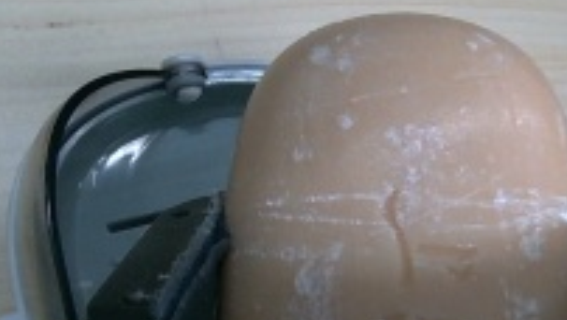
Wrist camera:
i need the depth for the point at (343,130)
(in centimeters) I'd say 7.9 centimeters.
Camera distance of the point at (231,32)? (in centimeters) Looks like 20.9 centimeters.
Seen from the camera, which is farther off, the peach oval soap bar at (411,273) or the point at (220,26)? the point at (220,26)
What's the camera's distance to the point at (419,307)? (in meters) 0.070 meters, roughly.
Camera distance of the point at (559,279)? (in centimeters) It's roughly 7.2 centimeters from the lens.
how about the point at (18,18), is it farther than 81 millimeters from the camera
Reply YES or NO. YES.
